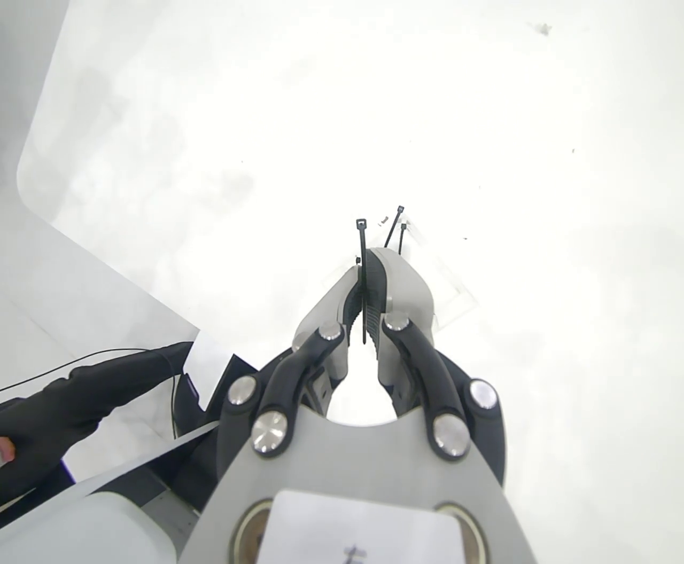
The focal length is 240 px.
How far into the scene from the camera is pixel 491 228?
0.215 m

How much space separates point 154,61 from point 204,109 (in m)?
0.093

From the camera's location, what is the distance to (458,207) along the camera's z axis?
219 millimetres

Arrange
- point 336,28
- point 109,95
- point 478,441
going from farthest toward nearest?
point 109,95, point 336,28, point 478,441

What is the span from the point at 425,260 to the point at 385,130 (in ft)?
0.433

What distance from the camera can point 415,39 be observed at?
0.727 ft

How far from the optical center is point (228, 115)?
0.262 metres

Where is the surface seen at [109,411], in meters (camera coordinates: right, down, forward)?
(-0.660, 0.385, 0.620)

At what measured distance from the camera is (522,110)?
0.207 metres

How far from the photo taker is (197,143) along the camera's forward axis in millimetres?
271

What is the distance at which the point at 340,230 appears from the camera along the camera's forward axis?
0.793ft

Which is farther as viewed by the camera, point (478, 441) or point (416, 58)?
point (416, 58)

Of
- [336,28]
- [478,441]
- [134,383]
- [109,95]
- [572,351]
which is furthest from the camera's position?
[134,383]

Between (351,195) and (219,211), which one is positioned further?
(219,211)

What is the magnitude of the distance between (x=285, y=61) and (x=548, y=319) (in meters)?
0.357

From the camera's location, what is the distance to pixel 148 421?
1119 mm

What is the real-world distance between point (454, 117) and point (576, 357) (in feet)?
0.777

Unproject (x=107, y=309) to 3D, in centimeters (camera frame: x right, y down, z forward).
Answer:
(-129.9, 23.2, 121.4)

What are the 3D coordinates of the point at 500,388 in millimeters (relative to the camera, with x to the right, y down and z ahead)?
(126, 114, 217)

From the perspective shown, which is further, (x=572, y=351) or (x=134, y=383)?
(x=134, y=383)

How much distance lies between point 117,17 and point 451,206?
462 mm

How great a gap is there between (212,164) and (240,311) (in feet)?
0.554

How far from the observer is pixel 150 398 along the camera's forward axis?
111.6cm
